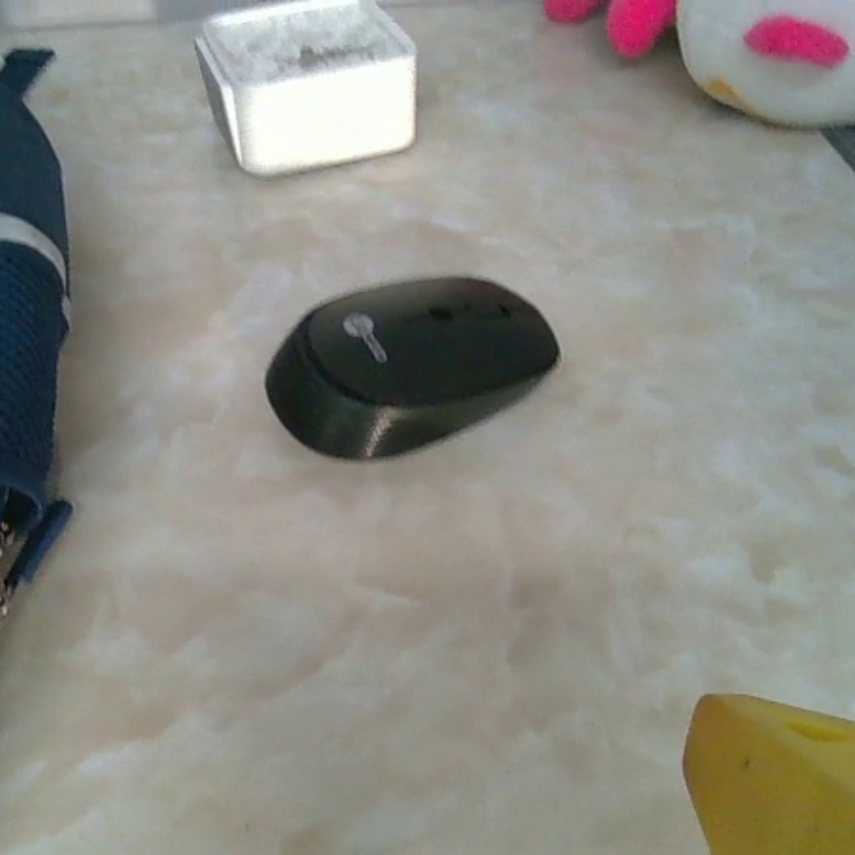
If this image were projected onto a thin screen and watched from behind the screen, would the black computer mouse appear to the left or right of the pink-and-white plush toy?
right
Which way would a fan aimed from the pink-and-white plush toy at the black computer mouse push the air, left or right as seen by the camera?
left
